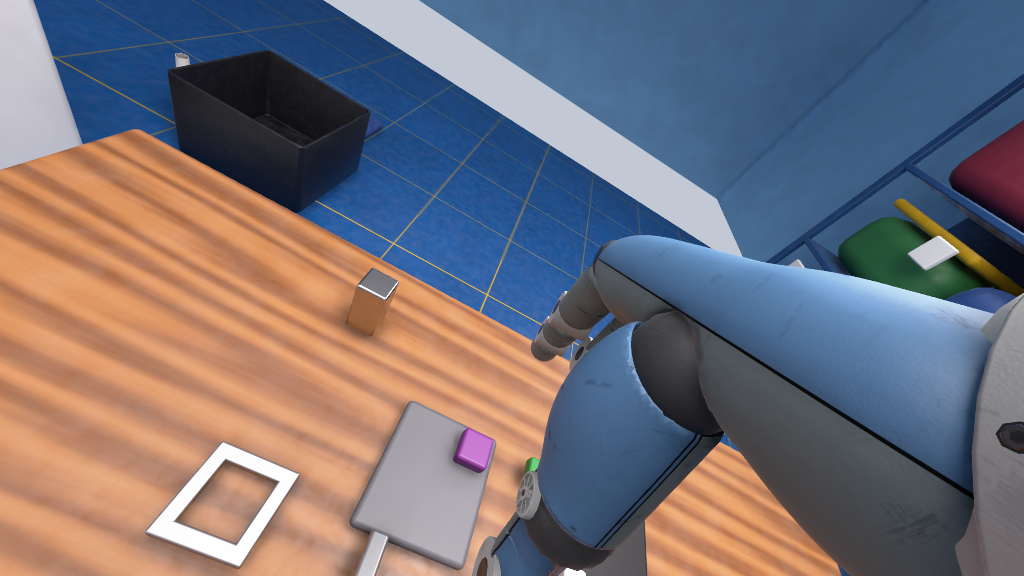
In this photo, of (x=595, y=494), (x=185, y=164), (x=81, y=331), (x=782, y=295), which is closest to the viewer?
(x=782, y=295)

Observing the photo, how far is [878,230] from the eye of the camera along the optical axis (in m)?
2.41

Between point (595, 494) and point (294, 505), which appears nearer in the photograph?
point (595, 494)

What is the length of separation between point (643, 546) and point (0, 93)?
2.06 m

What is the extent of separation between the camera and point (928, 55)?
11.461 ft

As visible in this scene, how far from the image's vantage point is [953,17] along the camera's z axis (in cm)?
345.6

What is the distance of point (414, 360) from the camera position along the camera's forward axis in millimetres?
645

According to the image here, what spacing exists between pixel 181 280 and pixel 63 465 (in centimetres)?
25.9

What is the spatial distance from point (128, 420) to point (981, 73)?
5277mm

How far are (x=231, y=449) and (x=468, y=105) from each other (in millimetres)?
3536

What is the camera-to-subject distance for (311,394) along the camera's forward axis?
53.4cm

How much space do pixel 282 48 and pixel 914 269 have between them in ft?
13.82

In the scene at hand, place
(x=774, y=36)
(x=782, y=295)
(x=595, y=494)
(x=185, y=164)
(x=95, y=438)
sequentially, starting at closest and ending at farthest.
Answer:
(x=782, y=295), (x=595, y=494), (x=95, y=438), (x=185, y=164), (x=774, y=36)

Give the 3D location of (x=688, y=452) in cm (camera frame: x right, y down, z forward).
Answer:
(5.1, 4.8, 10.7)

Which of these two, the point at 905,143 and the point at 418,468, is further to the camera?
the point at 905,143

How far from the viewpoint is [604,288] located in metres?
0.17

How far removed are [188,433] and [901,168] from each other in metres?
3.60

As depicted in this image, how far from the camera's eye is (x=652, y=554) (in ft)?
2.05

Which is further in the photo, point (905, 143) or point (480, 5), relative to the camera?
point (480, 5)

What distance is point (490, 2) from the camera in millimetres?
4664

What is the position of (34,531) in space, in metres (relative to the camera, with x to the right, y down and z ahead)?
(-0.452, 0.231, 0.348)

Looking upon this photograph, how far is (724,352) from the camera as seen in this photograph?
90mm

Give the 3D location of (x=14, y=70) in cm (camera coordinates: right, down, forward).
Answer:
(-147.4, -64.4, 108.9)
